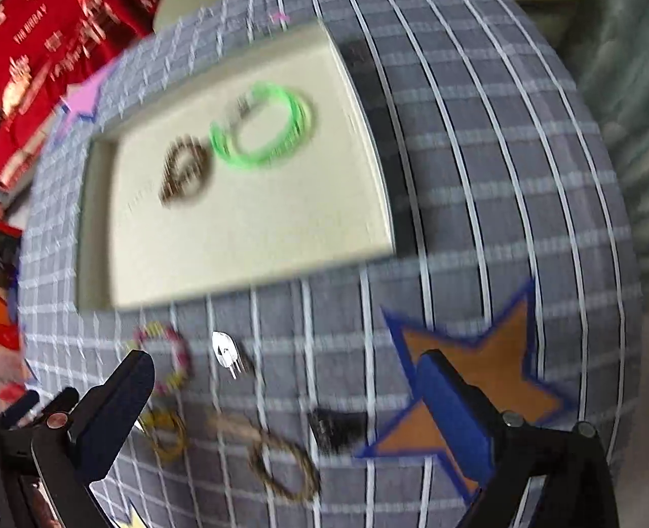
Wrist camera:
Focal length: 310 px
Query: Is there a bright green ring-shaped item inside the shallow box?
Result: Yes, there is.
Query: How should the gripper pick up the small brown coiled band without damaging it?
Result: Close the jaws gently around its side and lift it slowly so it doesn't get stretched or snagged.
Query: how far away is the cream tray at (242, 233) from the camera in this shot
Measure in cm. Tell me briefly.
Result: 23.0 centimeters or so.
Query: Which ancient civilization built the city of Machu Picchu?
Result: The Inca built Machu Picchu in the Andes of present-day Peru.
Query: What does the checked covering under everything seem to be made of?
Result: Woven fabric
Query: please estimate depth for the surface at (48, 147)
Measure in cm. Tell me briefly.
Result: I'd estimate 37.8 centimeters.
